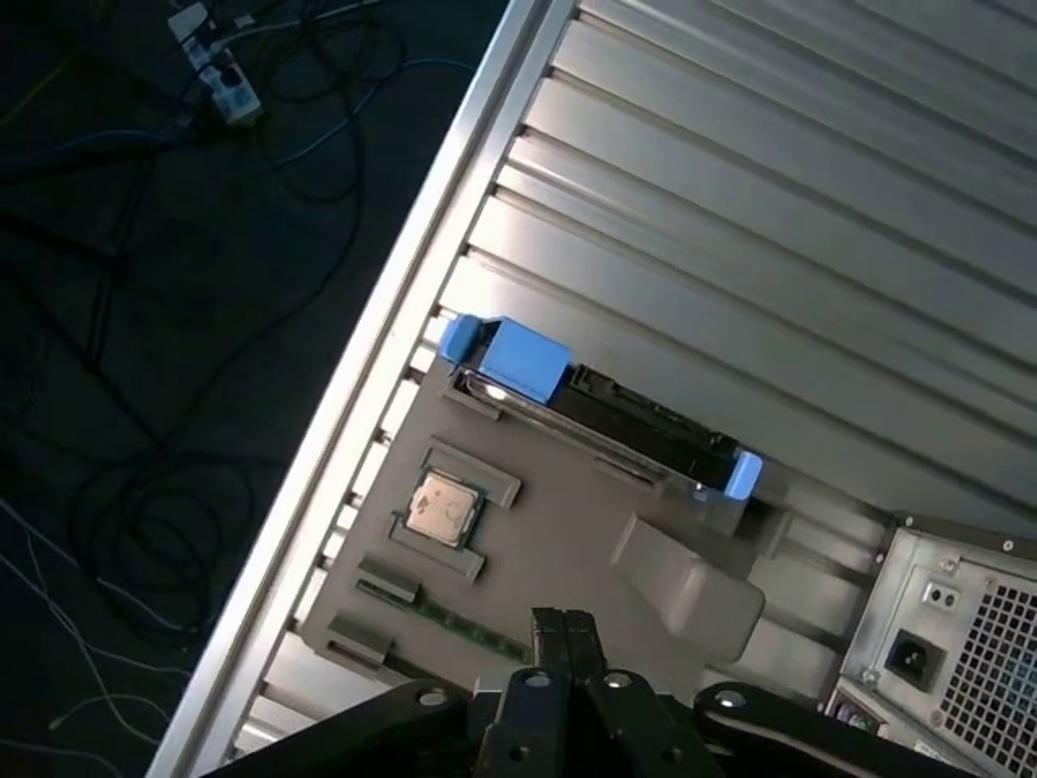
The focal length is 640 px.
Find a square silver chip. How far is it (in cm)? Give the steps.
Position in the image: (444, 503)
Edge pixels: (413, 494), (471, 523)
Span in the image = √((471 − 413)² + (523 − 494)²) = 65 px
True span ≈ 3.5 cm
Distance from the camera = focal length × true span ÷ span in the image = 640 × 3.5 ÷ 65 = 34.5 cm
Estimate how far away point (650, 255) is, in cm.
37.9
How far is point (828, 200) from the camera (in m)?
0.38
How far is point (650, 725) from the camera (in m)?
0.10
